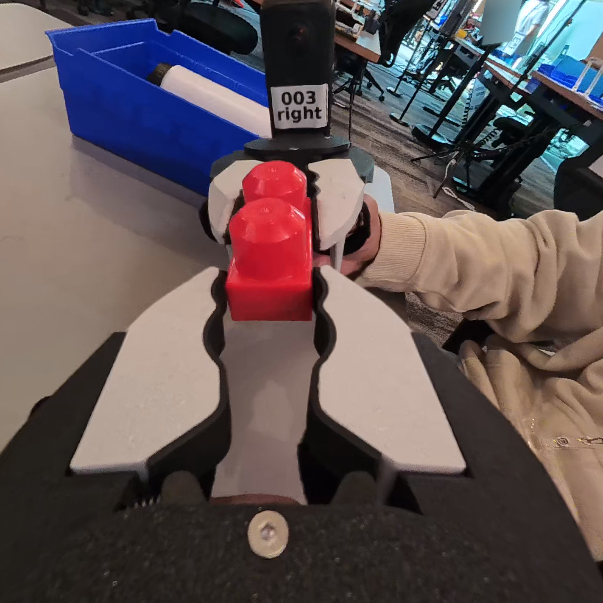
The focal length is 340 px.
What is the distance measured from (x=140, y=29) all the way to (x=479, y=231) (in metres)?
0.51

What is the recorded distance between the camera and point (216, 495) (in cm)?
21.8

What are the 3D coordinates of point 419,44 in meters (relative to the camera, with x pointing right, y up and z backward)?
(1.488, 3.359, -4.549)

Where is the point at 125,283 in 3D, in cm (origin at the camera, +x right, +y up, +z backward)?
(-15.8, 1.7, -28.9)

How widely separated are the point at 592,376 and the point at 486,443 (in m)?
0.42

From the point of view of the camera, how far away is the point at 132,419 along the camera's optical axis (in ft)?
0.22

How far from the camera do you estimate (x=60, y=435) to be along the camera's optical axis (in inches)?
2.48

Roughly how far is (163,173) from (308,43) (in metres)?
0.26

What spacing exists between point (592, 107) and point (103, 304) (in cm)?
233.0

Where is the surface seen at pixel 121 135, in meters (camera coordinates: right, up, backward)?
(-0.212, 0.194, -0.376)

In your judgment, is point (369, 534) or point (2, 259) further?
point (2, 259)

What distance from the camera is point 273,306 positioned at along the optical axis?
126 mm

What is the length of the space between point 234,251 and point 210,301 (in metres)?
0.02

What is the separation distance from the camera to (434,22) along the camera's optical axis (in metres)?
3.66

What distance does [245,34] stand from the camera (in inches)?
71.42

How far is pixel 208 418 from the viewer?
0.07 meters

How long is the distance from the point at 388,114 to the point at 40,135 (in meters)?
4.07

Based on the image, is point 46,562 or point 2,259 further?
point 2,259

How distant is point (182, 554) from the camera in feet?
0.15

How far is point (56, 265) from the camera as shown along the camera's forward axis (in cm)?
27.1
